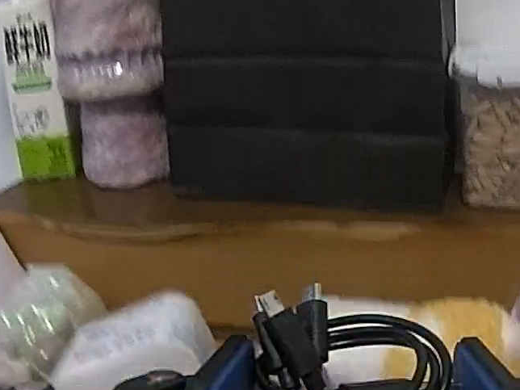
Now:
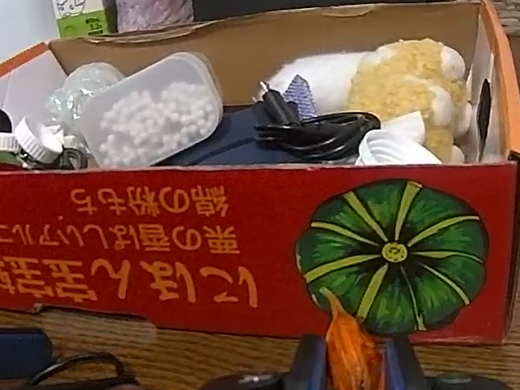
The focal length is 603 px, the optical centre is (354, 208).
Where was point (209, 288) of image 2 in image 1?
out of view
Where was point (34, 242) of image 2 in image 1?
out of view
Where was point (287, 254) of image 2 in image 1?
out of view
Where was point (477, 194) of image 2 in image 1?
out of view
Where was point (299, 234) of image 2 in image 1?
out of view
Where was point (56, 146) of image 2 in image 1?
out of view
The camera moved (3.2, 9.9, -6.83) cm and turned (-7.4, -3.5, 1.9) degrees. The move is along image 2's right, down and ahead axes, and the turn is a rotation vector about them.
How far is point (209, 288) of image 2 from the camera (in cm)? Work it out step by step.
Match in image 1: out of view, so can't triangulate
Depth ≈ 20.6 cm
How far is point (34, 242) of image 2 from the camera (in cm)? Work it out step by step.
Match in image 1: out of view, so can't triangulate
Depth ≈ 20.8 cm
